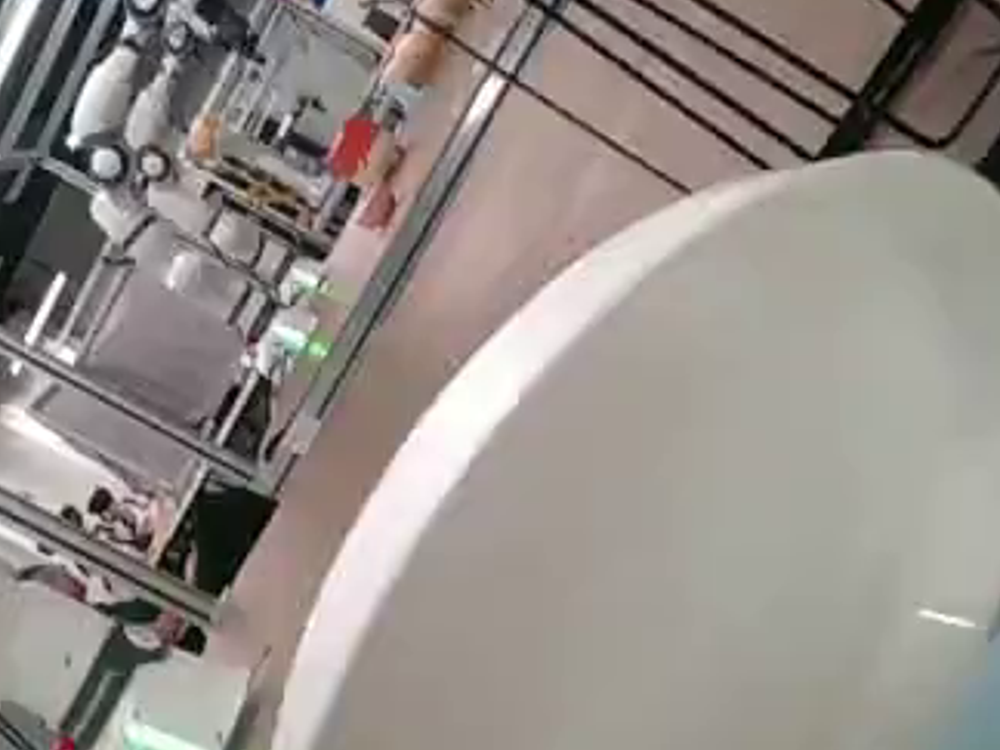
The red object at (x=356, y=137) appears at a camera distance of 339.6 centimeters.
